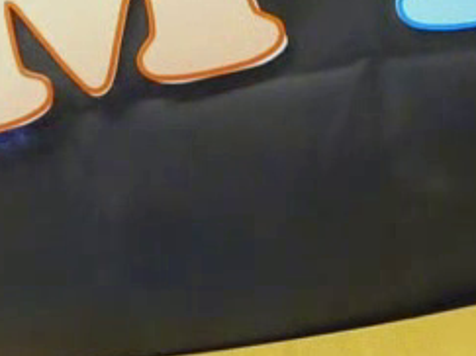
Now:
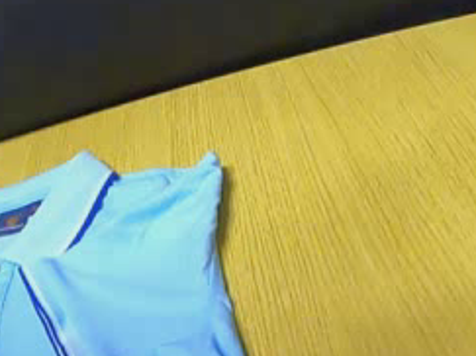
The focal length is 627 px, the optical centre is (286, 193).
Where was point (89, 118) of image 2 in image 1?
[218, 354]
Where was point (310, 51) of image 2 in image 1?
[406, 311]
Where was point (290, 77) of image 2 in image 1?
[389, 334]
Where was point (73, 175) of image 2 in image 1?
out of view
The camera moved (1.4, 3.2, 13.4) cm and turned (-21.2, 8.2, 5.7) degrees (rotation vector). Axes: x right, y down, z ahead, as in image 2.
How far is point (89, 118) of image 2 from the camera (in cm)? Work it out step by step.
Match in image 1: (218, 354)
Lens distortion: too large to triangulate
Estimated depth ≈ 55.5 cm
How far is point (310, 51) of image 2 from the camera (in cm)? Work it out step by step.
Match in image 1: (406, 311)
Lens distortion: too large to triangulate
Estimated depth ≈ 57.8 cm
